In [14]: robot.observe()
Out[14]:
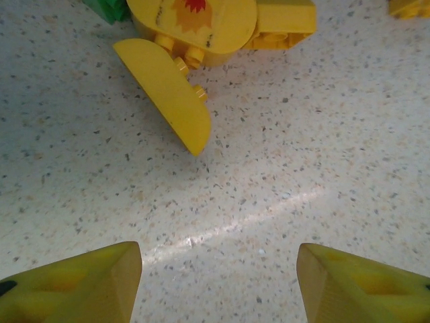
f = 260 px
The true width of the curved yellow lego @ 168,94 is 1.9 cm.
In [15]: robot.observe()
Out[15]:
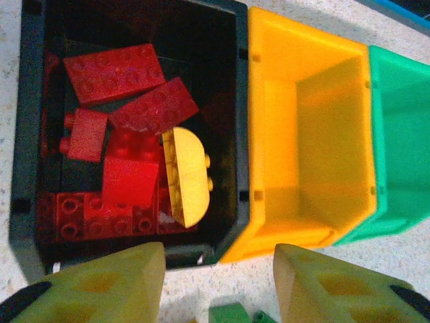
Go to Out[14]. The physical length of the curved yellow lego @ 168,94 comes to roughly 5.8 cm.
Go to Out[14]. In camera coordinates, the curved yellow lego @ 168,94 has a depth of 12.3 cm.
